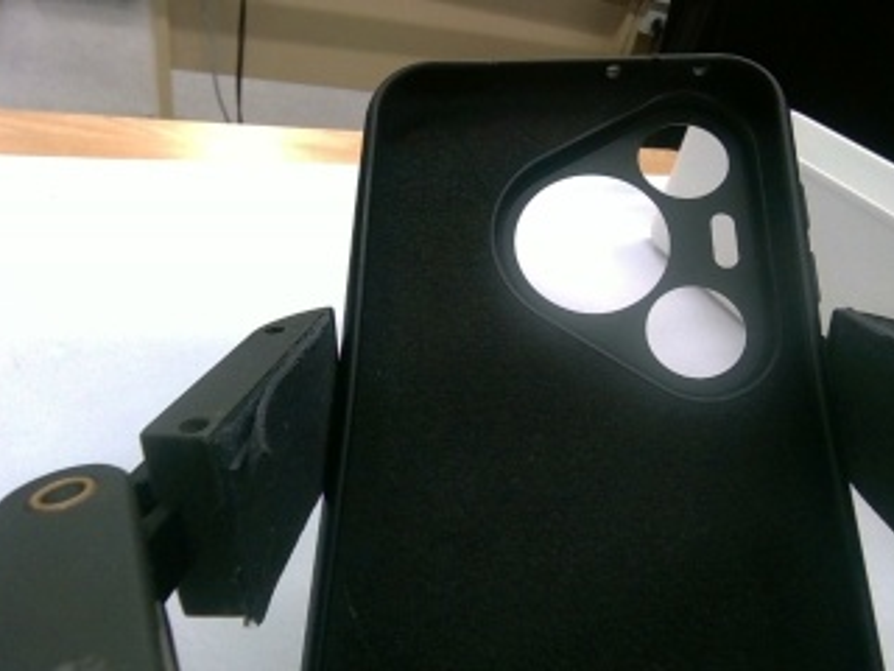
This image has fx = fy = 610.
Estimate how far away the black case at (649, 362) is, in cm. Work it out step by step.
Real size ≈ 6.9 cm
Endpoints: (343, 361), (818, 363)
Apparent size = √((818 - 343)² + (363 - 361)²) = 475 px
Distance = focal length · real size / apparent size = 610 · 6.9 / 475 = 8.9 cm
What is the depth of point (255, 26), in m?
1.309
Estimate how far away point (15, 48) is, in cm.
193.4
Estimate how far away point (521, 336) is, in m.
0.091
